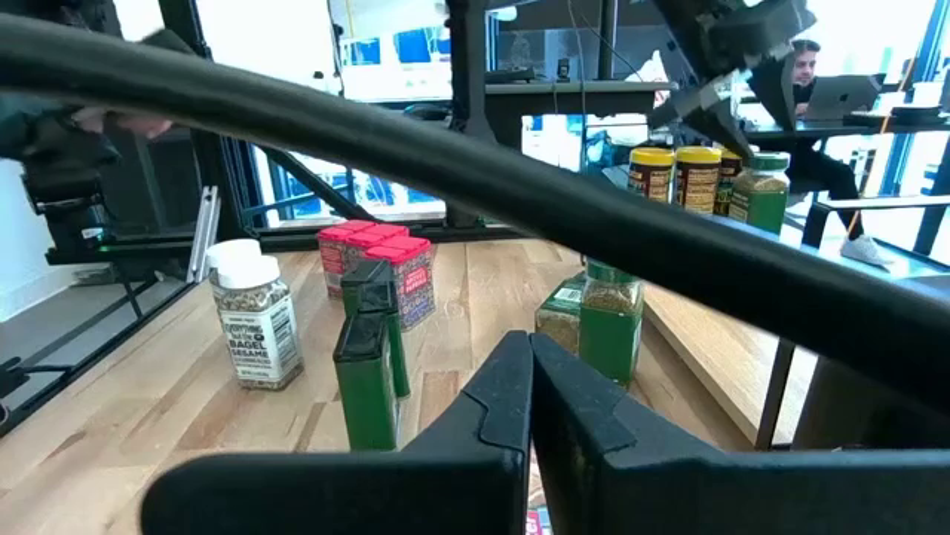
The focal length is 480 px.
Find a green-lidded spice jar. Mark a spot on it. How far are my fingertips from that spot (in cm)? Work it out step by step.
Where the fingertips would meet: pixel (525, 352), depth ≈ 10.9 cm
Green-lidded spice jar: pixel (361, 354), depth ≈ 22.4 cm
Forward = object depth − fingertip depth = 22.4 − 10.9 = 11.5 cm
Right of the fingertips ≈ -6.5 cm
Down from the fingertips ≈ 2.1 cm
Straight-line distance = √(forward² + right² + down²) = √(11.5² + (-6.5)² + 2.1²) = 13.4 cm
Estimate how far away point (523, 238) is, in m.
0.757
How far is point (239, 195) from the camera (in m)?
0.742
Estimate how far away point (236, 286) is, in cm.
37.4
